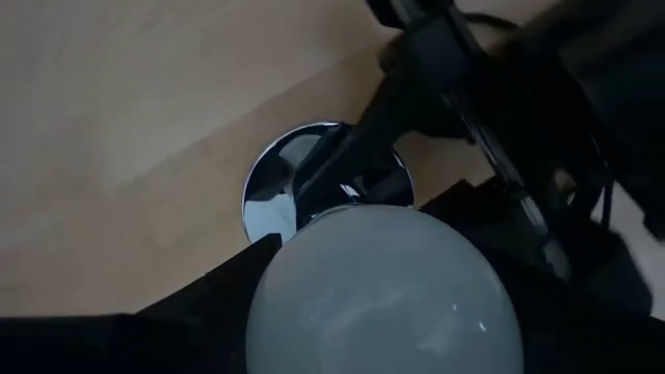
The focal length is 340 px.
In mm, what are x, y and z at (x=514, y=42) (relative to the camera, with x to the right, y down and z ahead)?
(64, -52, 119)

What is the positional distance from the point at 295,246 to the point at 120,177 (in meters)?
0.19

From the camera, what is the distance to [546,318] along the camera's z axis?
2.53 inches

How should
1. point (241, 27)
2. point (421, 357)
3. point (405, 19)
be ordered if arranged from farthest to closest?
point (241, 27)
point (405, 19)
point (421, 357)

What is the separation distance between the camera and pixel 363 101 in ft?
0.71

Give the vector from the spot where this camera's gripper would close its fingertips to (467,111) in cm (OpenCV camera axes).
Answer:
(3.9, -4.7, 1.7)

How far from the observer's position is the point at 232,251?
227 mm

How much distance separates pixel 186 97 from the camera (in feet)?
0.68

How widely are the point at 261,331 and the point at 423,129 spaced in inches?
3.89

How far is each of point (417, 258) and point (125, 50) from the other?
0.22m

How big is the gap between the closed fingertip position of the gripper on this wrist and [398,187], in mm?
90

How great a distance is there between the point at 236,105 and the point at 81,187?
11.3cm

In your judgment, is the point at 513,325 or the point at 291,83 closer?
the point at 513,325

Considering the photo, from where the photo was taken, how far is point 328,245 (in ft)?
0.24

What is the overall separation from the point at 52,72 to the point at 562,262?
0.944 feet

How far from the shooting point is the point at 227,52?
20.1 centimetres

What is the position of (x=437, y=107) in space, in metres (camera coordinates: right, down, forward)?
(0.038, -0.030, 0.125)

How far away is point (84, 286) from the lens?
22.5 centimetres

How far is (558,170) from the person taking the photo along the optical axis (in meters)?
0.12

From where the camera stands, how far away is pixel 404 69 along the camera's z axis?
0.397 feet

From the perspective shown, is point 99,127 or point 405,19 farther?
point 99,127

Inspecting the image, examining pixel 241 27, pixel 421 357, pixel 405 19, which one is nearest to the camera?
pixel 421 357

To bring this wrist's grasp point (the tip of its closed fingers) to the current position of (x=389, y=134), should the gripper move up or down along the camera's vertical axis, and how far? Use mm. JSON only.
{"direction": "up", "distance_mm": 41}

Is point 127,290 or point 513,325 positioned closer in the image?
point 513,325

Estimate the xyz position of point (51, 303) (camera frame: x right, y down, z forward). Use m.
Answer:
(-0.190, 0.077, 0.225)

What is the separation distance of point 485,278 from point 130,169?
21.9cm

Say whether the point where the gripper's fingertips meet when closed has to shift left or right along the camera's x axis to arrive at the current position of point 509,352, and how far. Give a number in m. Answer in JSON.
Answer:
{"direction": "right", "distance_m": 0.024}
